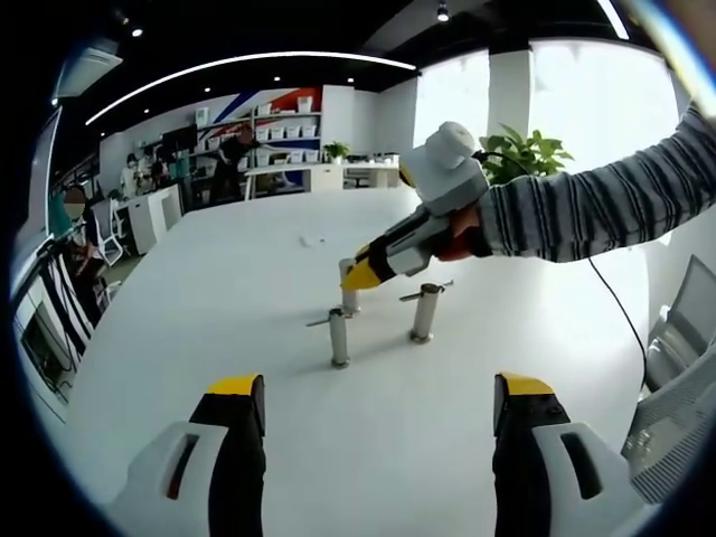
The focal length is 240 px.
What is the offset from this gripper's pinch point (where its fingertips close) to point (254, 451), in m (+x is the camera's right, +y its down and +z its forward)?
(-0.046, 0.004, -0.057)

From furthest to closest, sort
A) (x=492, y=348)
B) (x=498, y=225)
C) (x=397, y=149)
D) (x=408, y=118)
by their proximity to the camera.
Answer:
(x=397, y=149), (x=408, y=118), (x=492, y=348), (x=498, y=225)

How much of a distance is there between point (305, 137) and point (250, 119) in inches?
53.49

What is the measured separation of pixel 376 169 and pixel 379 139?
2.08m

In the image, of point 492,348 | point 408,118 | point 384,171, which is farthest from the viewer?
point 408,118

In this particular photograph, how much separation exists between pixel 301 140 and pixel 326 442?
531.4 centimetres

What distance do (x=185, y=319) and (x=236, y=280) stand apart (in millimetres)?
114

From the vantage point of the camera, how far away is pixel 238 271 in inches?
14.31

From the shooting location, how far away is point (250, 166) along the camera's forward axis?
13.437ft

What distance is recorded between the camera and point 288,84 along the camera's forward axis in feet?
12.23

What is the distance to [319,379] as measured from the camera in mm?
200

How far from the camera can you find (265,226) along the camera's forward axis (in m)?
0.57

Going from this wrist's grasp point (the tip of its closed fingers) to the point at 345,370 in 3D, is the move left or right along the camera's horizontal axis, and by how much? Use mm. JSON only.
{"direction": "left", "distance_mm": 31}

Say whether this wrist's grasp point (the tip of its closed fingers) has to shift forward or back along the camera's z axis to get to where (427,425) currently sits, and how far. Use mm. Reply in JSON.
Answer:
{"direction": "forward", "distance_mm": 47}

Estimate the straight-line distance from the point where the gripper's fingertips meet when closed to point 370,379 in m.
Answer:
0.10

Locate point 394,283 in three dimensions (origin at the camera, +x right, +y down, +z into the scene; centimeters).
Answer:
(3.0, 1.4, 35.6)

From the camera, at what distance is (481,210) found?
0.633 feet

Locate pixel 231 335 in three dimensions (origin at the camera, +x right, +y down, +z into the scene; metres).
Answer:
(-0.168, 0.071, 0.236)

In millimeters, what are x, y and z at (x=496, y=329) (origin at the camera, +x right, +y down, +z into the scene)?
(154, 70, 267)

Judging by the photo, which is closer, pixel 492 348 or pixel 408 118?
pixel 492 348

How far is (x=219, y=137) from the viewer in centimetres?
359.6

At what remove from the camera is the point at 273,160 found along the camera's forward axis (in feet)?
13.93

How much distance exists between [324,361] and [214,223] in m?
0.66

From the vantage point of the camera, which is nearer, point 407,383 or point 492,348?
point 407,383

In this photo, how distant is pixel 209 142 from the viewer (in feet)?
11.61

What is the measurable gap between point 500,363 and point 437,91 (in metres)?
4.32
